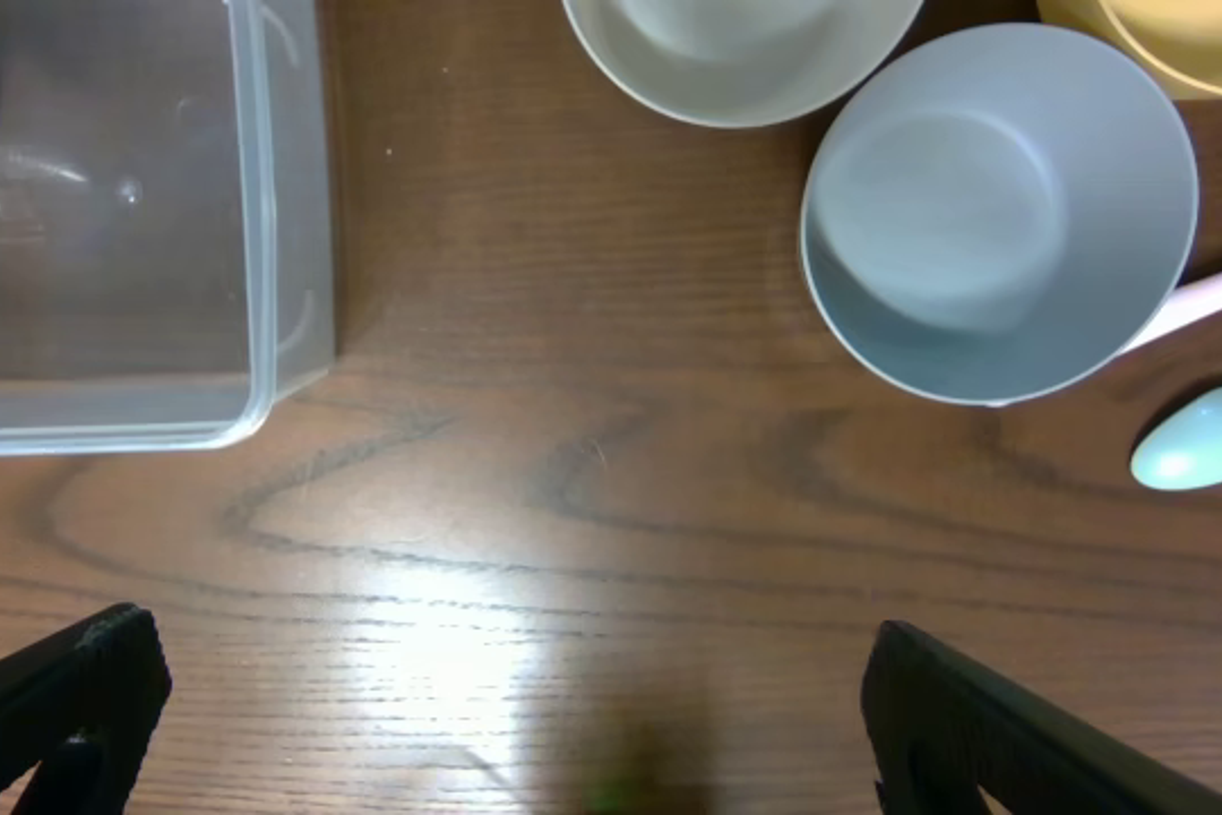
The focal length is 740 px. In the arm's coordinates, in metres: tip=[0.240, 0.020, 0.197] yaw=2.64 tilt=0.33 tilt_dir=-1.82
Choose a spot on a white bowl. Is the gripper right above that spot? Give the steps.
White bowl: pixel (732, 64)
Where the gripper would land: (548, 432)
Gap right in the picture ≈ 0.067 m
Gap up in the picture ≈ 0.142 m
Picture right, in the arm's axes = (cos(yaw), sin(yaw)) = (cos(2.64), sin(2.64)) = (-0.877, 0.481)
Picture up, in the arm's axes = (-sin(yaw), cos(yaw)) = (-0.481, -0.877)
Move = gap right × picture right + gap up × picture up = 0.067 × (-0.877, 0.481) + 0.142 × (-0.481, -0.877) = (-0.127, -0.092) m
New position = tip + move = (0.240, 0.020) + (-0.127, -0.092) = (0.113, -0.072) m
Length of the move = √((-0.127)² + (-0.092)²) = 0.157 m
Lined up (within 0.02 m)? 0.157 ≥ 0.02, so no
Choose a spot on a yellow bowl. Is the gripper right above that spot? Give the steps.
Yellow bowl: pixel (1195, 55)
Where the gripper would land: (548, 432)
Gap right in the picture ≈ 0.227 m
Gap up in the picture ≈ 0.141 m
Picture right, in the arm's axes = (cos(yaw), sin(yaw)) = (cos(2.64), sin(2.64)) = (-0.877, 0.481)
Picture up, in the arm's axes = (-sin(yaw), cos(yaw)) = (-0.481, -0.877)
Move = gap right × picture right + gap up × picture up = 0.227 × (-0.877, 0.481) + 0.141 × (-0.481, -0.877) = (-0.267, -0.014) m
New position = tip + move = (0.240, 0.020) + (-0.267, -0.014) = (-0.027, 0.006) m
Length of the move = √((-0.267)² + (-0.014)²) = 0.267 m
Lined up (within 0.02 m)? 0.267 ≥ 0.02, so no
